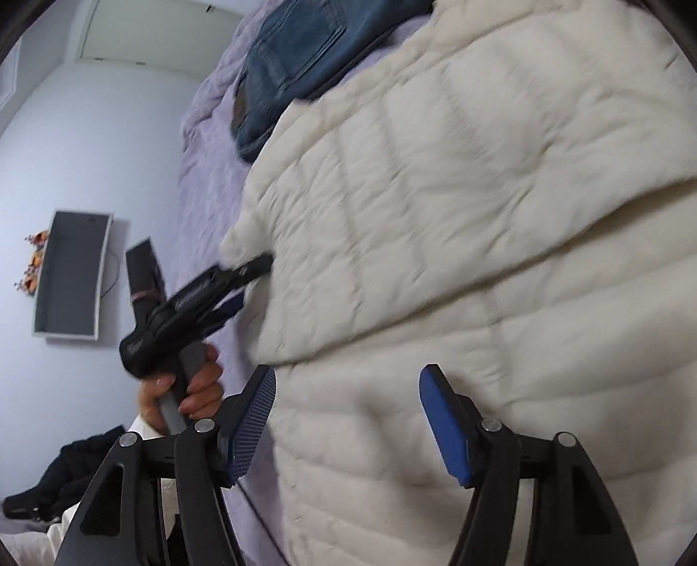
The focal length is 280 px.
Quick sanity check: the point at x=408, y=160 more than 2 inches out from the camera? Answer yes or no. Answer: Yes
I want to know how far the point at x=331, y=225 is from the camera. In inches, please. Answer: About 7.5 inches
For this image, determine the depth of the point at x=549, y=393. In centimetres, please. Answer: About 8.7 centimetres
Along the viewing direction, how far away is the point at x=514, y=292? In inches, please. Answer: About 4.2 inches
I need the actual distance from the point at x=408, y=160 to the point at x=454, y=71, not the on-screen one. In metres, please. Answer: About 0.076 metres
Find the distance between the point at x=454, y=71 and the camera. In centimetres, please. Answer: About 13.3 centimetres
